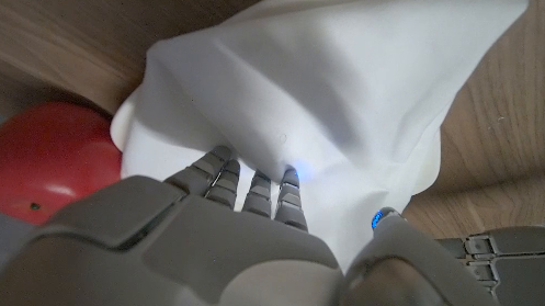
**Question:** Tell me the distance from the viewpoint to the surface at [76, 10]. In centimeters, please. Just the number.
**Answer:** 11.4

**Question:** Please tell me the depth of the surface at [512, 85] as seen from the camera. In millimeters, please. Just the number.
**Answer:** 134

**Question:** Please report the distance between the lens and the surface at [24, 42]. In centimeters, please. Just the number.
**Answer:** 12.7

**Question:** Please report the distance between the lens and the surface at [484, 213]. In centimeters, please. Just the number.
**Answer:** 25.0

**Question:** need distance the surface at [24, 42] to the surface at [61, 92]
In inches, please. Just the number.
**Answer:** 1.2

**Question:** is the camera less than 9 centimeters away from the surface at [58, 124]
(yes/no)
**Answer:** No.

